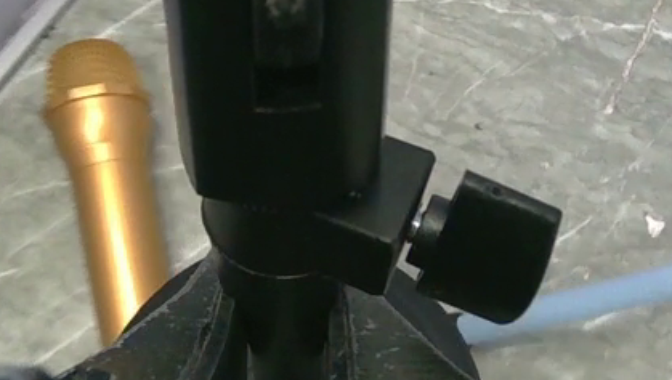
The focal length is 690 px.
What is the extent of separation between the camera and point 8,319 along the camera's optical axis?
0.32 meters

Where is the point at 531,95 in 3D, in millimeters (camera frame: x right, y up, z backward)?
(107, 52, -378)

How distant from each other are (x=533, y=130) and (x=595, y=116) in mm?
38

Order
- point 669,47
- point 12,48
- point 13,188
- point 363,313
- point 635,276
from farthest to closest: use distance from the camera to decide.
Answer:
point 669,47 → point 12,48 → point 13,188 → point 635,276 → point 363,313

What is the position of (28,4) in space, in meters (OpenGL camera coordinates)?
(-0.176, 0.106, -0.389)

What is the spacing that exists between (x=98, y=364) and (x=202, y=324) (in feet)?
0.06

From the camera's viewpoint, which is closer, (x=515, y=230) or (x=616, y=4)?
(x=515, y=230)

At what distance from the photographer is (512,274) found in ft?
0.29

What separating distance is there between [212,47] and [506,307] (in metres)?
0.05

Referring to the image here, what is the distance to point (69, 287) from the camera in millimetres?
322

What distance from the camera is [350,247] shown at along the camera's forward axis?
8.9 cm

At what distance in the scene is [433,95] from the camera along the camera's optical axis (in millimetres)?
372

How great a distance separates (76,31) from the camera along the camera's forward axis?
363 mm

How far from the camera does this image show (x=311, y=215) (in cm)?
8.8

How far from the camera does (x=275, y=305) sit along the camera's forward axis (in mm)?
103

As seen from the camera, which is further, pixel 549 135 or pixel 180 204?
pixel 549 135

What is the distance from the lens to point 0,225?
0.33m

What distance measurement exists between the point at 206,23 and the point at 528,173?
31.6 centimetres

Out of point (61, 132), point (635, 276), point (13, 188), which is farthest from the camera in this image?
point (13, 188)

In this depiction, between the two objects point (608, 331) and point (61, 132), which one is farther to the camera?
point (608, 331)

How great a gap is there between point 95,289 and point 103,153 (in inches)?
2.35

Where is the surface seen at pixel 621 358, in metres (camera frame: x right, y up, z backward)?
(0.138, -0.081, -0.338)
